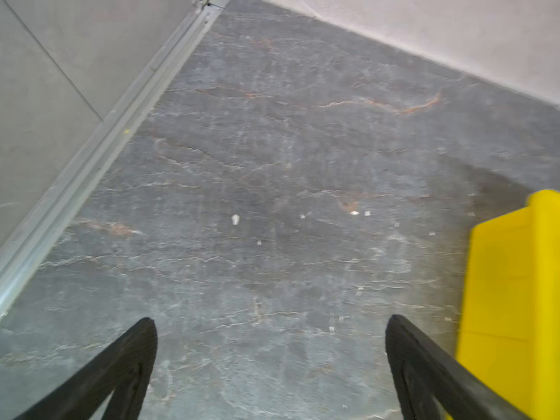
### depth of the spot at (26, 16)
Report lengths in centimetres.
20 centimetres

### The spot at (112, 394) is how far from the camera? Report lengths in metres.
0.08 metres

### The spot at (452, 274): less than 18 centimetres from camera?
no

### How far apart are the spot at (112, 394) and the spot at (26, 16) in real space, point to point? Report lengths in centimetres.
31 centimetres

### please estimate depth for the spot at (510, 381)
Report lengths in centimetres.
17 centimetres

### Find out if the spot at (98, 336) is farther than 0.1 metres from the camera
yes

